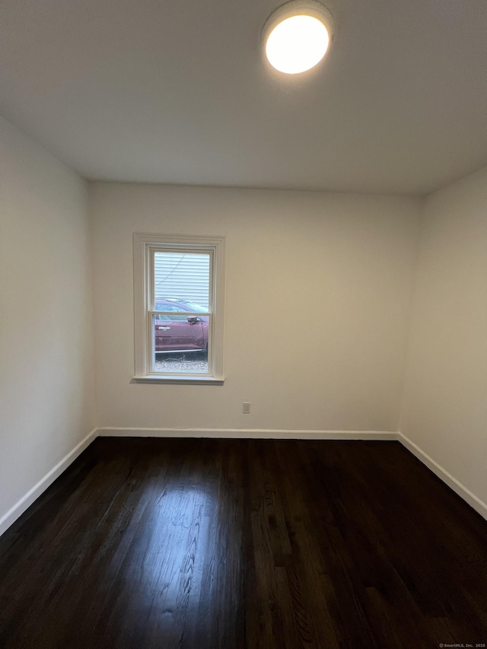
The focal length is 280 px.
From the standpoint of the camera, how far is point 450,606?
4.54 feet

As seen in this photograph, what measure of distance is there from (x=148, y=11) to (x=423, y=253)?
274cm

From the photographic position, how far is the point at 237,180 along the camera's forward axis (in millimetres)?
2410

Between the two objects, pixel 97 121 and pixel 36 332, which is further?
pixel 36 332

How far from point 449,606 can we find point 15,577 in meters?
2.23

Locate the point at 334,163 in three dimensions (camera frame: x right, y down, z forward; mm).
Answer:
(671, -1185, 2031)

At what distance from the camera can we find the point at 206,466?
7.95ft

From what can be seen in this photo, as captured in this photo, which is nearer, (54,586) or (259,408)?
(54,586)

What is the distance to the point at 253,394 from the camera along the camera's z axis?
9.36ft

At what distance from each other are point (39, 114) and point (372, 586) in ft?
10.3

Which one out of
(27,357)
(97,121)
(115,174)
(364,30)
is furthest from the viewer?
(115,174)

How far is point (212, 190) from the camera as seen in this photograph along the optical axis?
8.48 feet

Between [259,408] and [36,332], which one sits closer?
[36,332]

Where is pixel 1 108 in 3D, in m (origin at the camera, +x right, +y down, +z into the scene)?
(-1.32, -1.18, 1.50)

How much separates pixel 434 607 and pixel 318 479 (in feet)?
3.24

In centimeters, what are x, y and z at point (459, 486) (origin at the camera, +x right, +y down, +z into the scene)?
(170, 127, 216)

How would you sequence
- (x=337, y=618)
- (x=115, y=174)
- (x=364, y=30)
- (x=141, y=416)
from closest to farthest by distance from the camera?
(x=364, y=30), (x=337, y=618), (x=115, y=174), (x=141, y=416)

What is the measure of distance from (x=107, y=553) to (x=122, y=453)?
105cm

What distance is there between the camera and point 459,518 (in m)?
1.95

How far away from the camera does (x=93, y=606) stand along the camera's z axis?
1.32 meters

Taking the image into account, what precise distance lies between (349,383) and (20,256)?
297cm

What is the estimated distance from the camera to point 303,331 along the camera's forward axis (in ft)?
9.14

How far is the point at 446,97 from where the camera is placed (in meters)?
1.30
